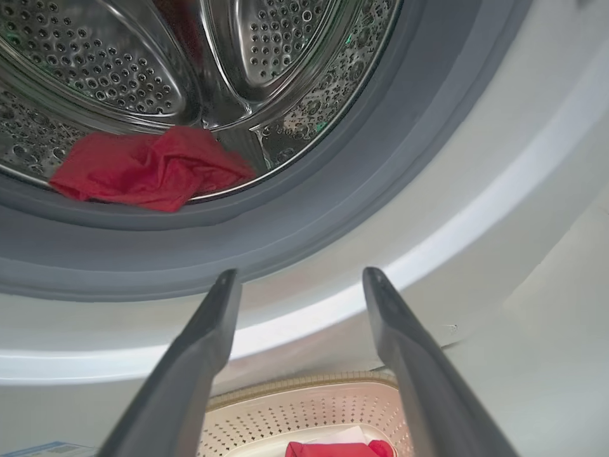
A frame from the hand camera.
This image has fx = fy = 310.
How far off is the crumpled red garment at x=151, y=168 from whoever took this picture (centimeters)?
Roughly 20.3 cm.
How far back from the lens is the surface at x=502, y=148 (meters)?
I'd say 0.165 m.
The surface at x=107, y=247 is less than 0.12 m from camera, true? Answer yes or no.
no
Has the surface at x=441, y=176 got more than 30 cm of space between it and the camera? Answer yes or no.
no
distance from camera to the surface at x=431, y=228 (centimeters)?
Its depth is about 20.3 cm.
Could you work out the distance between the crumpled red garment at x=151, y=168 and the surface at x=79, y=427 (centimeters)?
They're about 21.9 cm apart.
